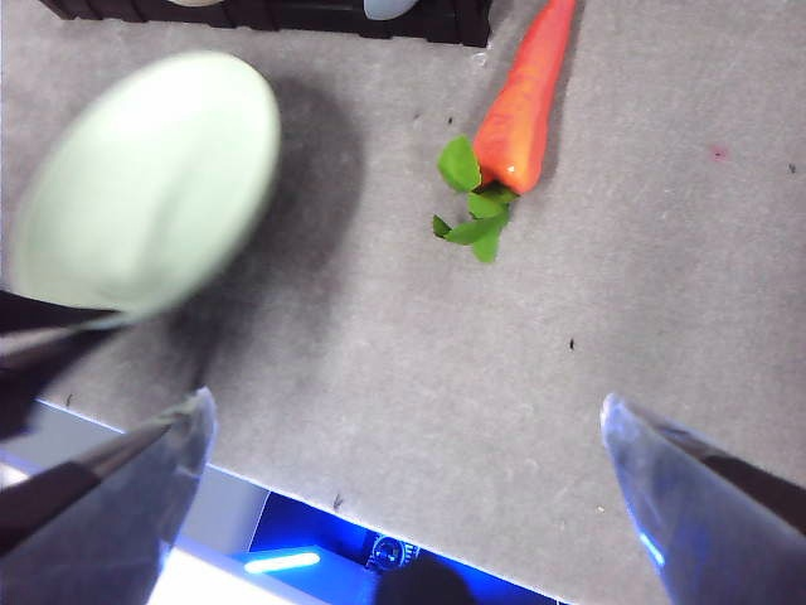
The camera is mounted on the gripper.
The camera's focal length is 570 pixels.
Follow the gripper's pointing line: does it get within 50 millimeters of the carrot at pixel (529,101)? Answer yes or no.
No
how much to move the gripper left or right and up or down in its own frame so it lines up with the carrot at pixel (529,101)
Right 7 centimeters and up 6 centimeters
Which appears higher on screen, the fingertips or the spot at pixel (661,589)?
The fingertips
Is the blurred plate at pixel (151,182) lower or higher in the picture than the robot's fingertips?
Higher
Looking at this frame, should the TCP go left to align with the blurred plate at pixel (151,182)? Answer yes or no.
Yes
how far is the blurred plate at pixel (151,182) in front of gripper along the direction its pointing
29 centimeters
